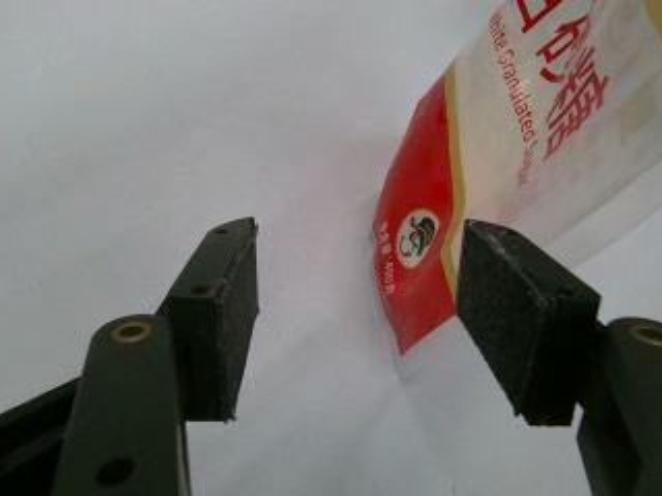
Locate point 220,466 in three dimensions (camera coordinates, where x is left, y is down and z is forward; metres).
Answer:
(0.037, 0.073, 0.149)

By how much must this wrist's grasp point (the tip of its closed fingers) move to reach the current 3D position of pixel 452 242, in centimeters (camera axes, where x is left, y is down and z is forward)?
(-3.2, -0.4, 2.9)

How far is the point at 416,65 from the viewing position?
27.2 centimetres

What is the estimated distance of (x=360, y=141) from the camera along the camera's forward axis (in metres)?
0.233

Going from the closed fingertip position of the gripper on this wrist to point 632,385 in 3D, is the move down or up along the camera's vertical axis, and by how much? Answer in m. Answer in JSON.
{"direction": "down", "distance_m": 0.017}

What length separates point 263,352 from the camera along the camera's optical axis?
17.0 centimetres

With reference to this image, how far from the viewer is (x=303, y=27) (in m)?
0.262

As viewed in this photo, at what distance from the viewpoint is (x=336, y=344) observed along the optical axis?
17.9cm

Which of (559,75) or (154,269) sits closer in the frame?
(559,75)

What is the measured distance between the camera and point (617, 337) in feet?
0.232

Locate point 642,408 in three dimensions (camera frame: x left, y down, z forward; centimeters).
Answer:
(-3.9, 2.0, 5.8)

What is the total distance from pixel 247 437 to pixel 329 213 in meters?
0.101

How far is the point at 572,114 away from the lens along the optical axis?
0.116 meters

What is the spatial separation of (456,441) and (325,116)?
0.163 m

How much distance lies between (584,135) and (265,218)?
12.7cm

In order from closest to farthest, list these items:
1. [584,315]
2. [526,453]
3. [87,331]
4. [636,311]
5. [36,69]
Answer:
1. [584,315]
2. [87,331]
3. [526,453]
4. [36,69]
5. [636,311]

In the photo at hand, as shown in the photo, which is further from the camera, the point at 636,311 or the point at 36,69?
the point at 636,311

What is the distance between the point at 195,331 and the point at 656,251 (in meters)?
0.267

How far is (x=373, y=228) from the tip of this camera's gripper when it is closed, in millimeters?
89

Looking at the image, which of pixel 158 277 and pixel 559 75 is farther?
pixel 158 277

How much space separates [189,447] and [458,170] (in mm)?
131

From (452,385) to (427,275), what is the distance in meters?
0.058

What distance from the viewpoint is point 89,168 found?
0.614 ft

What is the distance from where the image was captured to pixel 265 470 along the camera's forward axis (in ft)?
0.499

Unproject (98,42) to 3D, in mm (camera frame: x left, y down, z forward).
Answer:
(117, -103, 219)

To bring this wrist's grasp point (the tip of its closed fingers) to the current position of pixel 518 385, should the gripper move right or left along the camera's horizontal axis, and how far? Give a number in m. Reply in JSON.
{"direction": "right", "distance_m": 0.028}

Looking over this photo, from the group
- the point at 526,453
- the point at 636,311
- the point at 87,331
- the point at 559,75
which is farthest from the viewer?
the point at 636,311
